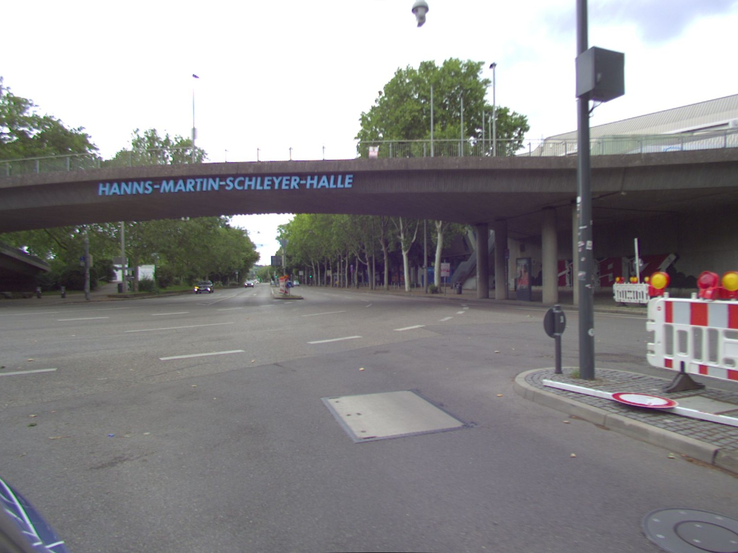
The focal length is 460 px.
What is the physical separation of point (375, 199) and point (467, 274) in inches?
1267

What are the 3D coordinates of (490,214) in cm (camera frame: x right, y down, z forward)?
(774, -387, 2905)

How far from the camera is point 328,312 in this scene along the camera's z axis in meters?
17.4

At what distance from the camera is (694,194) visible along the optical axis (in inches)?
863

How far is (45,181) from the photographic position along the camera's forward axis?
2284cm

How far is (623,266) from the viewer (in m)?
30.6

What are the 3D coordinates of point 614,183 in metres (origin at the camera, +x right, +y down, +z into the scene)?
(11.18, -4.12, 20.64)

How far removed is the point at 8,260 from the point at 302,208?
36.6 meters

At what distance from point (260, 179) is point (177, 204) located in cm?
646

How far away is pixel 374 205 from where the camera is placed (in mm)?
26572

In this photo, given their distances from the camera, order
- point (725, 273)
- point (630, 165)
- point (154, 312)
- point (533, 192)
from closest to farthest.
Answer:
point (154, 312), point (630, 165), point (533, 192), point (725, 273)

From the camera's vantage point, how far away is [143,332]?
11.2 meters

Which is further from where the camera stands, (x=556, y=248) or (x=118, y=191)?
(x=556, y=248)

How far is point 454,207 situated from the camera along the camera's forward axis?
1055 inches

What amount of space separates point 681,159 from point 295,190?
17.1 metres

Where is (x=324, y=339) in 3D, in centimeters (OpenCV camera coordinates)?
(-95, 131, 981)

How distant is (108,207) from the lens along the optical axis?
26.0m

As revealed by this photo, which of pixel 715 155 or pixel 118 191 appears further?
pixel 118 191

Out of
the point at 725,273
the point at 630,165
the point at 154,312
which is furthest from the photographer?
the point at 725,273

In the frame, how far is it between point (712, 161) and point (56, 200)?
101ft

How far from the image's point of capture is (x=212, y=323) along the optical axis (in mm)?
13123

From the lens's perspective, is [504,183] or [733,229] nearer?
[504,183]

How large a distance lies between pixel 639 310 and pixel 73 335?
19.0m
